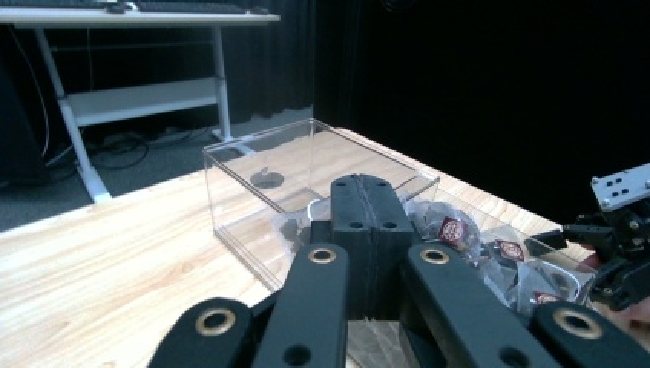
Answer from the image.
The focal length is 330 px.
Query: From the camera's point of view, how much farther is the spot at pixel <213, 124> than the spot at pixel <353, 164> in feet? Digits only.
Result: 5.7
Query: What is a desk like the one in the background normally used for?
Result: It's normally used as a work surface, for example for a computer.
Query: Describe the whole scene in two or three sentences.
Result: A black gripper is closed in front of a clear plastic container on a light wood-grain tabletop, with small clear-wrapped items carrying dark red labels on the right. Part of another robotic device shows at the right edge. Behind the table there's a white-legged desk, cables on the floor and dark curtains.
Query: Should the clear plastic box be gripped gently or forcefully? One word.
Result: Gently
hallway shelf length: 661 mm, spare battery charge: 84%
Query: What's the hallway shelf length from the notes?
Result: 661 mm
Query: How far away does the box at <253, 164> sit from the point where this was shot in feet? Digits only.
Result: 1.3
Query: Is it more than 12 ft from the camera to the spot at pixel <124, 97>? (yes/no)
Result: no
